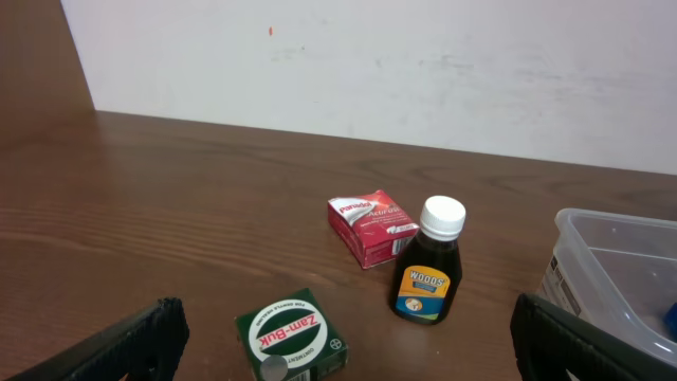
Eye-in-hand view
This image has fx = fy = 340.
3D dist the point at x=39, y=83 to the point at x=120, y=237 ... 15.2 in
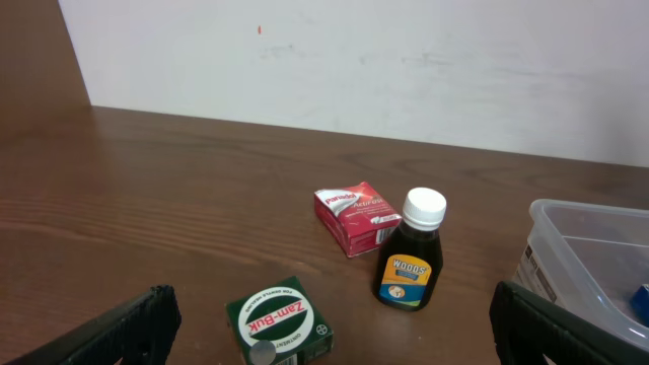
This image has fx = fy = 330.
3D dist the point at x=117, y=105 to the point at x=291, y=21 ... 15.5 in
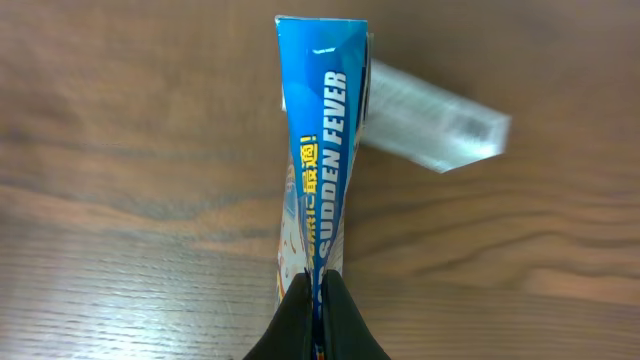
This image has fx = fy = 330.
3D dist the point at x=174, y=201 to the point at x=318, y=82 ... 5.8 in
